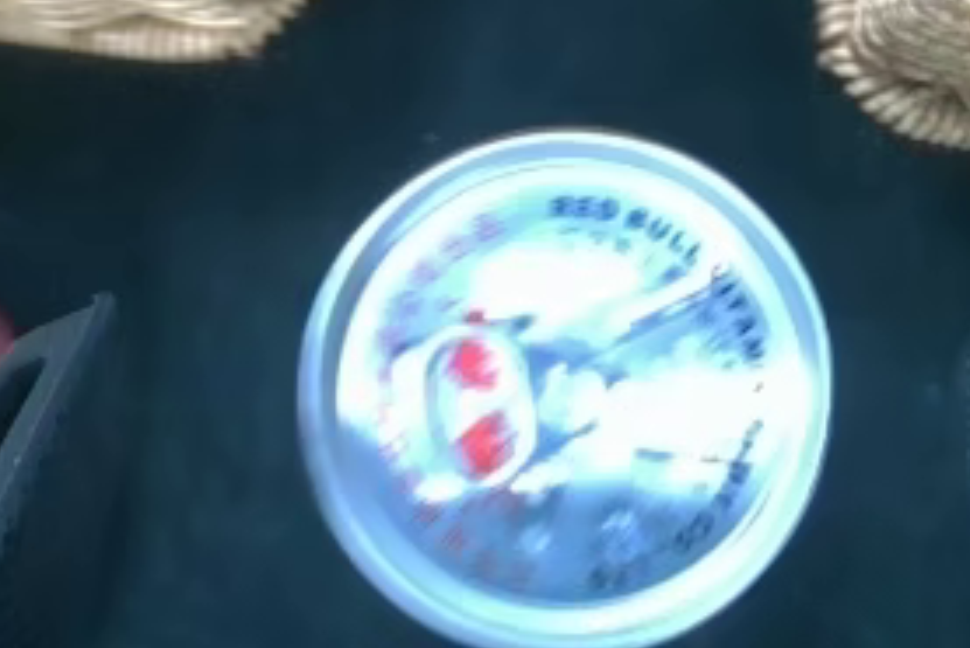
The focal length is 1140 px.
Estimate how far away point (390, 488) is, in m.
0.133
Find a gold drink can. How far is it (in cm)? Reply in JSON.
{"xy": [565, 397], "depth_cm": 13.0}
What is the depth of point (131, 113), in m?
0.221
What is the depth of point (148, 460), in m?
0.228
